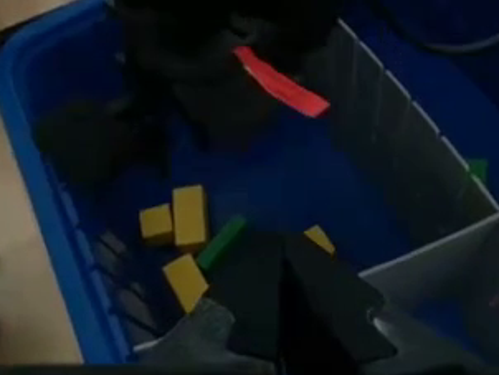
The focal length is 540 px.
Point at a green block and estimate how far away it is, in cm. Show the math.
Position in the image: (230, 232)
Endpoints: (200, 267), (242, 217)
Size in the image = √((242 - 200)² + (267 - 217)²) = 65 px
Actual size ≈ 6.3 cm
Depth = focal length · actual size / size in the image = 540 · 6.3 / 65 = 52.3 cm
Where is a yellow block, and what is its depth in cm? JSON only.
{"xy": [182, 271], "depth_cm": 49.6}
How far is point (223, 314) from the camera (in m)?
0.070
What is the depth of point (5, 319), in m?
0.526
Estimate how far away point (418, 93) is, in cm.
57.0
